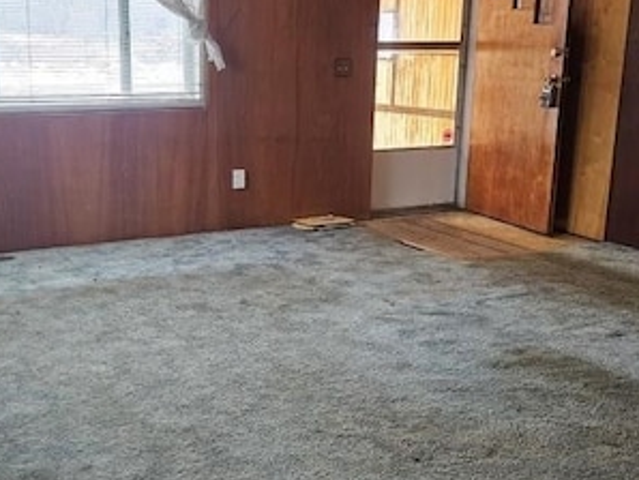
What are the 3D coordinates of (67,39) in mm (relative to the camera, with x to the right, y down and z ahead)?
(-1453, -1156, 4696)

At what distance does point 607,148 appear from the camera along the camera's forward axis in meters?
5.37

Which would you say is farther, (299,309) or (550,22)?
(550,22)

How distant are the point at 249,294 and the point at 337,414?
4.47ft

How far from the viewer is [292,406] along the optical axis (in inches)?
113

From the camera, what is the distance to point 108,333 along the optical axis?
11.5 ft

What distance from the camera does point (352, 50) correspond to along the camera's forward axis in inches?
222

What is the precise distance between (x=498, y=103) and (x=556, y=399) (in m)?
3.22

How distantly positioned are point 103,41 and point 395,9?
7.97ft

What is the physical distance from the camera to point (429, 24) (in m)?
6.29

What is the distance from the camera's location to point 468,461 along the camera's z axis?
2.56m

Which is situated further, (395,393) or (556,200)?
(556,200)

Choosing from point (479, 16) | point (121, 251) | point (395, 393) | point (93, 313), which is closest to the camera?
point (395, 393)

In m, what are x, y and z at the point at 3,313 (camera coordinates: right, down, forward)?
(-1.43, 0.33, 3.66)

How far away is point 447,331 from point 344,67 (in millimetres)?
2524

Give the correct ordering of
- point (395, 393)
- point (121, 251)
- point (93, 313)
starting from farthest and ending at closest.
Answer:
point (121, 251)
point (93, 313)
point (395, 393)

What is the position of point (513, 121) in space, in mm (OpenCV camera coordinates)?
(1285, -798, 5726)

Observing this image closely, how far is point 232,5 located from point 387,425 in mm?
3221

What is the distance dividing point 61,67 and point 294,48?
1.52 meters

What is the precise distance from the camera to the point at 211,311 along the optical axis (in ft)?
12.5

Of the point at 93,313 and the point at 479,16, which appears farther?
the point at 479,16

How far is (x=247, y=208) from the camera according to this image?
5.49 m

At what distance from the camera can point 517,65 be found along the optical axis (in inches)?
223
